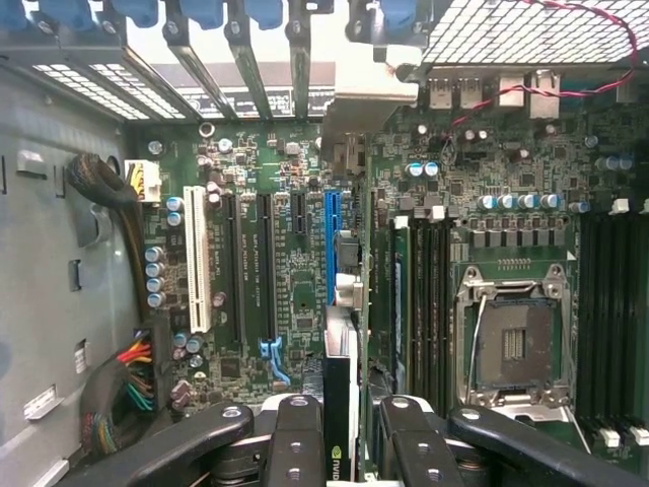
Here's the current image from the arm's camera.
Straight-line distance, the square metal-framed processor socket at [512, 344] to the green motherboard at [294, 316]: fourteen centimetres.
The square metal-framed processor socket is roughly eight centimetres across.
